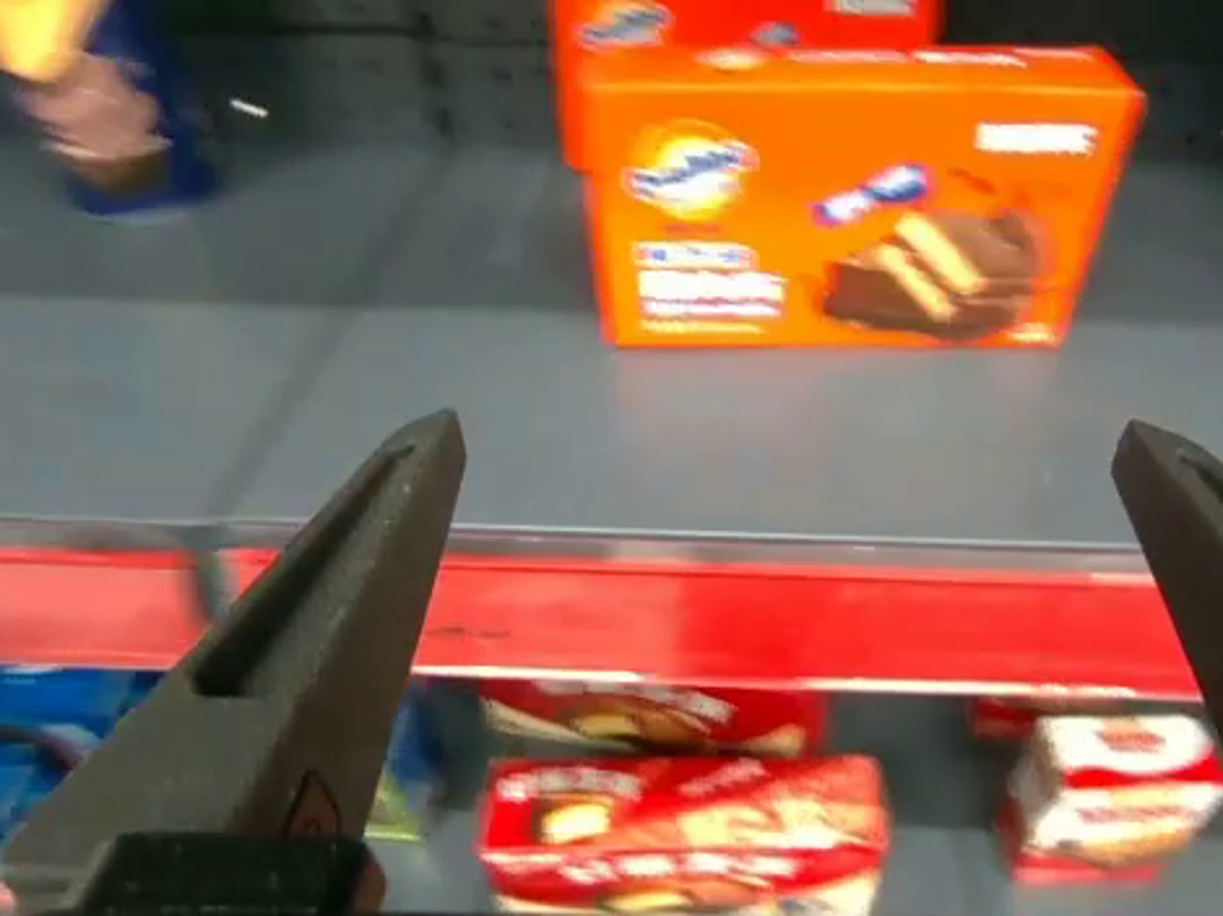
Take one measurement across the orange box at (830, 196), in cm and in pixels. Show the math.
Physical size ≈ 17.0 cm
Edge pixels: (589, 196), (1109, 196)
Size in the image = 1109 - 589 = 520 px
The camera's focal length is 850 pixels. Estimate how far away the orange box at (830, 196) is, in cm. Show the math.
Depth = focal length × physical size / size in the image = 850 × 17.0 / 520 = 27.8 cm
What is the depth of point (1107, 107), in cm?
25.7
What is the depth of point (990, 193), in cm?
27.6
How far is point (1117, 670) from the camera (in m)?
0.257
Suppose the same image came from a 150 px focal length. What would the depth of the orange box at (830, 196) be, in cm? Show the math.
Depth = focal length × physical size / size in the image = 150 × 17.0 / 520 = 4.9 cm
